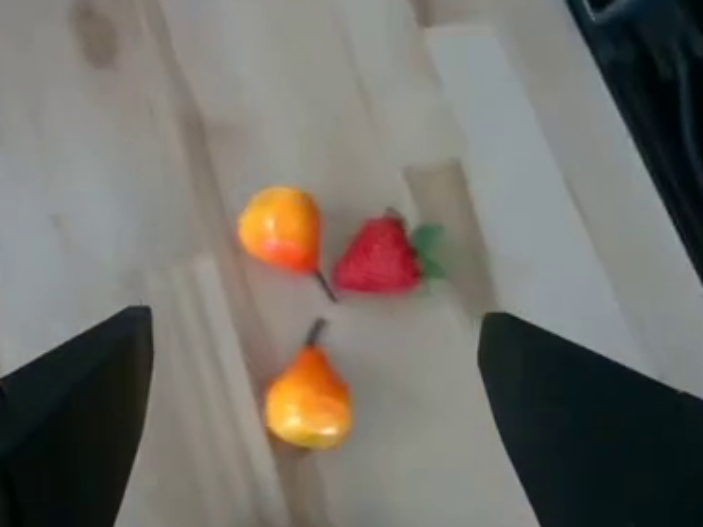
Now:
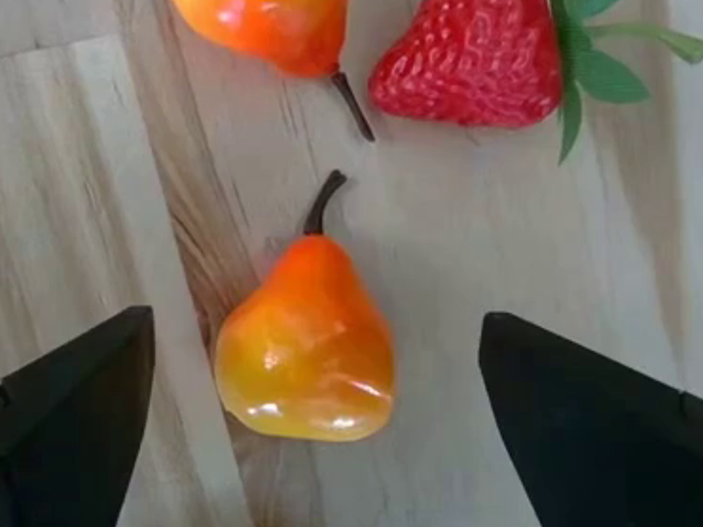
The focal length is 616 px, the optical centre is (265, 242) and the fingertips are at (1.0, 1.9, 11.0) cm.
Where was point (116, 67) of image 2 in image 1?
[212, 272]
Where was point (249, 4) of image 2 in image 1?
[275, 243]
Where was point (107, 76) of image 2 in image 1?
[208, 276]
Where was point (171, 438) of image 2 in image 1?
[240, 452]
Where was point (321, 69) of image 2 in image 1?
[309, 270]
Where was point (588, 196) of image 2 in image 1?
[448, 325]
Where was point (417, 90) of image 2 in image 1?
[354, 277]
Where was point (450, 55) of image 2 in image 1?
[365, 263]
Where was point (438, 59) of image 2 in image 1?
[361, 264]
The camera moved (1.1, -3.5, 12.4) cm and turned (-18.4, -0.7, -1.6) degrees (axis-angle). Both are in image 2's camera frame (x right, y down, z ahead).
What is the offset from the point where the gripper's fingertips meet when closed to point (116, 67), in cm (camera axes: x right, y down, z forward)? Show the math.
Match in image 1: (212, 272)
Lens distortion: small
With the camera's turn undone = (212, 272) rotated by (18.4, 0.7, 1.6) degrees = (220, 68)
Shift in x = 220 - 116 = 104 px
Pixels from centre = 220 - 265 = -45 px
Depth = (focal length * move right - pixels from centre * move ahead) / shift = (616 * 1.1 - (-45) * 12.4) / 104 = (677.6 - (-558)) / 104 = 1235.6 / 104 = 11.9 cm
Right of the camera = (x - centre x) * depth / focal length = (116 - 265) * 11.9 / 616 = -2.9 cm
Down from the camera = (y - centre y) * depth / focal length = (67 - 242) * 11.9 / 616 = -3.4 cm
From the fingertips = (right, down, depth) - fingertips = (-2.9, -3.4, 11.9) - (1.0, 1.9, 11.0) = (-3.9, -5.3, 0.9) cm
Between the fingers? no
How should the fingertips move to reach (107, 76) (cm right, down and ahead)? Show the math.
Match in image 1: (208, 276)
Lens distortion: small
With the camera's turn undone = (208, 276) rotated by (18.4, 0.7, 1.6) degrees = (216, 73)
Shift in x = 216 - 107 = 109 px
Pixels from centre = 216 - 265 = -49 px
Depth = (focal length * move right - pixels from centre * move ahead) / shift = (616 * 1.1 - (-49) * 12.4) / 109 = (677.6 - (-607.6)) / 109 = 1285.2 / 109 = 11.8 cm
Right of the camera = (x - centre x) * depth / focal length = (107 - 265) * 11.8 / 616 = -3.0 cm
Down from the camera = (y - centre y) * depth / focal length = (76 - 242) * 11.8 / 616 = -3.2 cm
From the fingertips = (right, down, depth) - fingertips = (-3.0, -3.2, 11.8) - (1.0, 1.9, 11.0) = (-4.0, -5.1, 0.8) cm
Between the fingers? no
